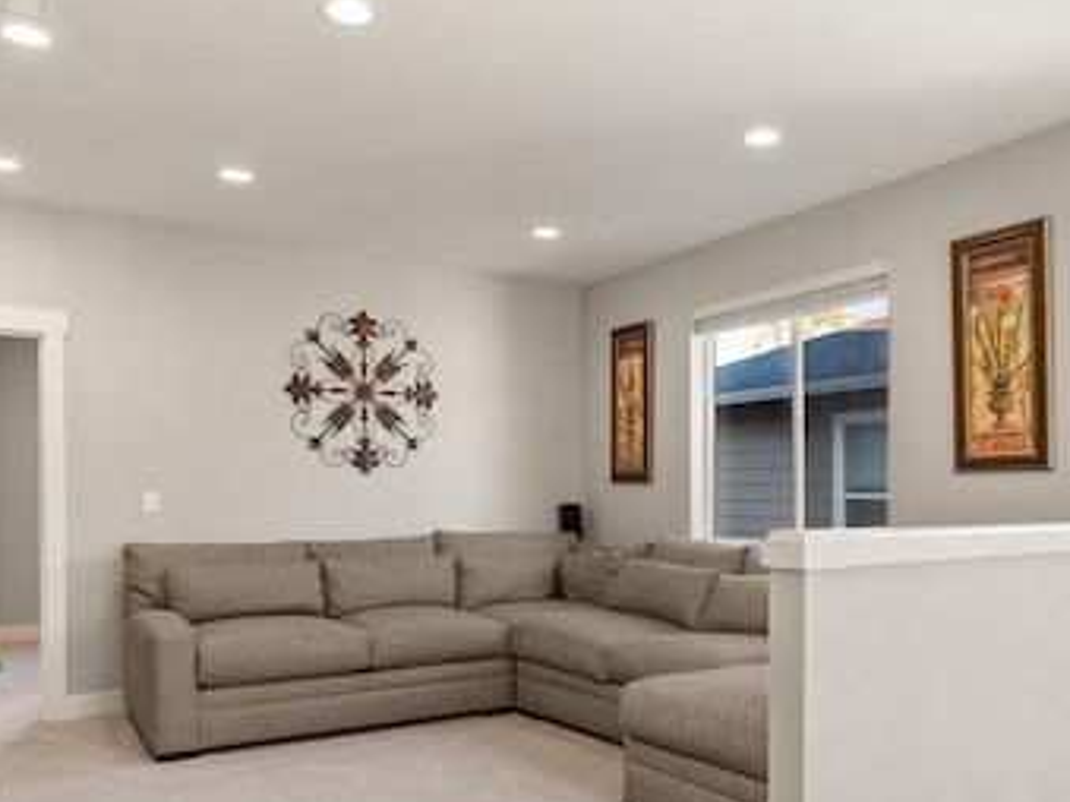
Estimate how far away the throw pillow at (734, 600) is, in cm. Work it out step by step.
Edge pixels: (700, 619), (768, 619)
Physical span ~ 32.3 cm
Span in the image = 768 - 700 = 68 px
Focal length ~ 970 px
Distance = focal length * physical span / span in the image = 970 * 32.3 / 68 = 460.7 cm
